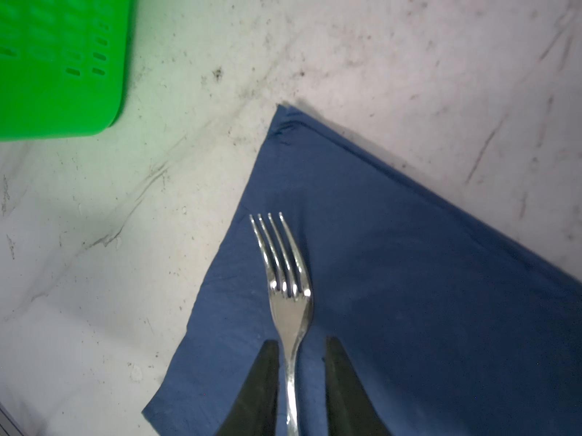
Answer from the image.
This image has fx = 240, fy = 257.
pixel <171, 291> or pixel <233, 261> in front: pixel <233, 261>
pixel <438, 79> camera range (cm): 8.1
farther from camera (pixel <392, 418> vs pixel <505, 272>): pixel <392, 418>
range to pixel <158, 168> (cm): 15.3
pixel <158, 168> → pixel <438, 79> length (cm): 15.1
